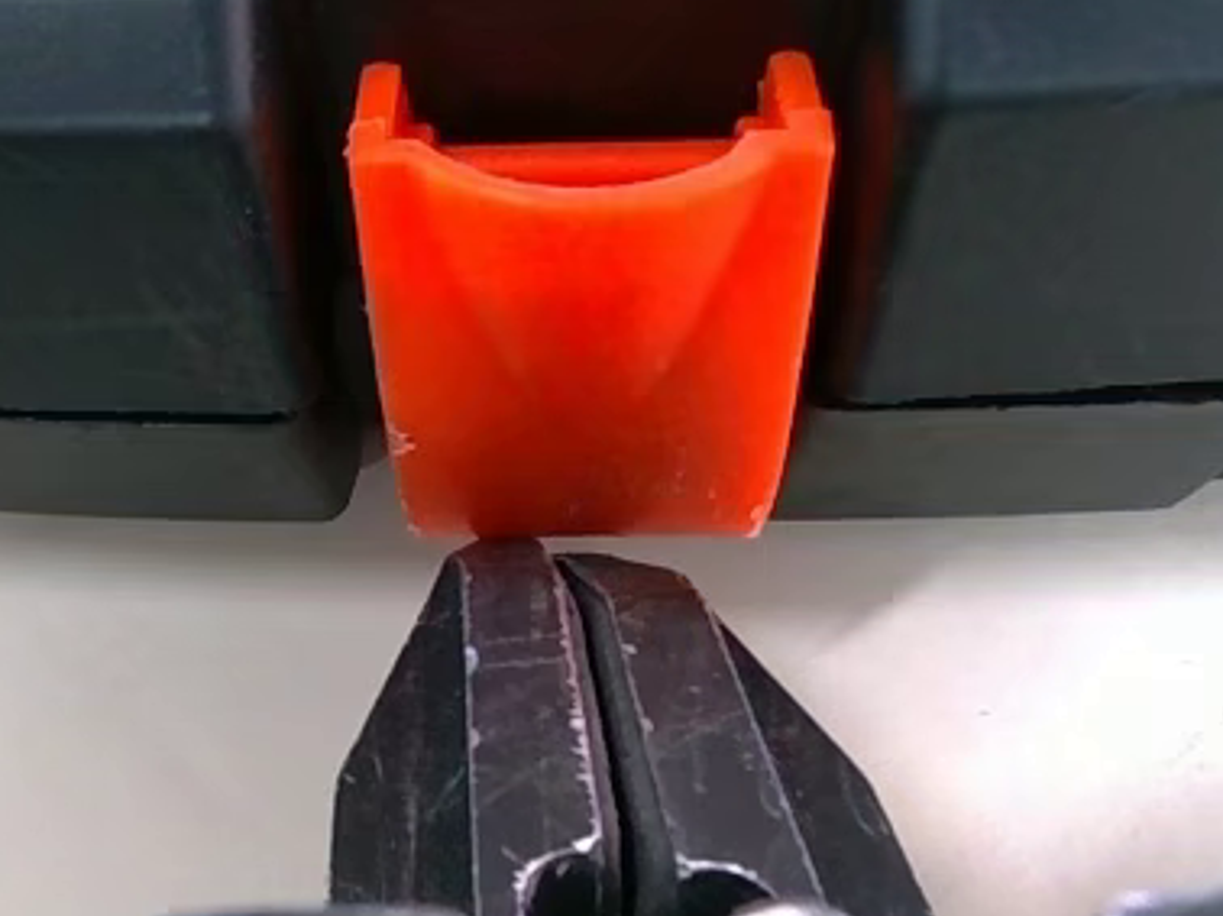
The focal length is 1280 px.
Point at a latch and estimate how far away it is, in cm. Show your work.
Position in the image: (583, 335)
Opposite edges: (367, 304), (817, 293)
Apparent size = √((817 − 367)² + (304 − 293)²) = 450 px
Real size ≈ 2.6 cm
Distance from the camera = focal length × real size / apparent size = 1280 × 2.6 / 450 = 7.4 cm
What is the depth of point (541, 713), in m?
0.072
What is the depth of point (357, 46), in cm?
7.3
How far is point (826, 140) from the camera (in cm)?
6.8
